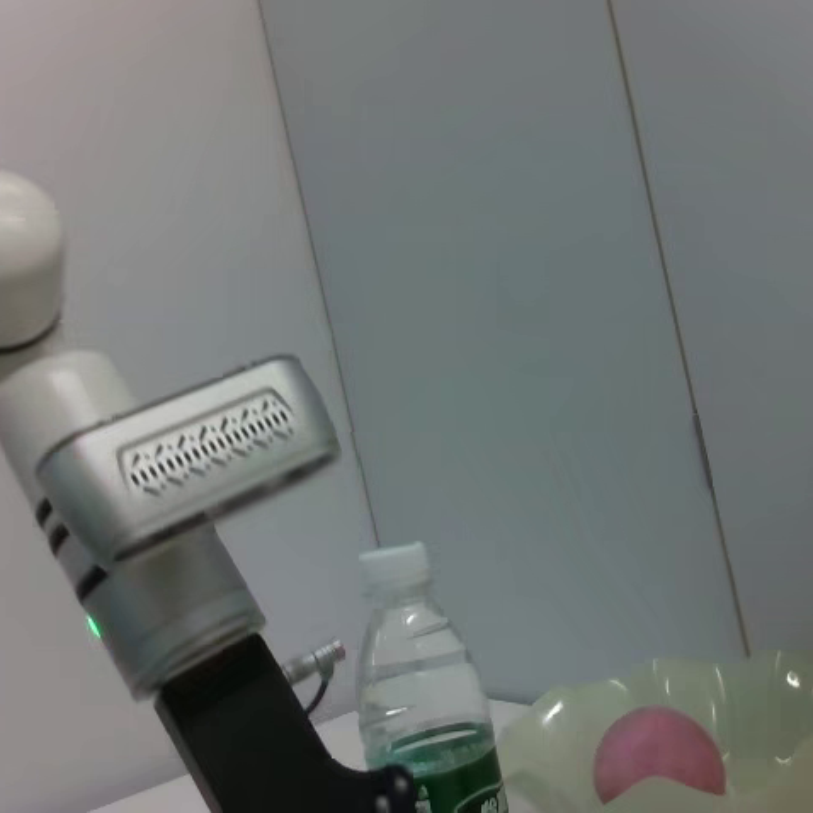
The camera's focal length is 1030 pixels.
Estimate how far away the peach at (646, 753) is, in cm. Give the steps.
True size: about 6.4 cm
Endpoints: (594, 757), (717, 748)
Apparent size = sqrt((717 - 594)^2 + (757 - 748)^2) = 123 px
Distance = focal length * true size / apparent size = 1030 * 6.4 / 123 = 53.6 cm
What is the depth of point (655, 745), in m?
0.529
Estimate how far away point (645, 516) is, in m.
0.710
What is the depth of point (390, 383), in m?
0.923
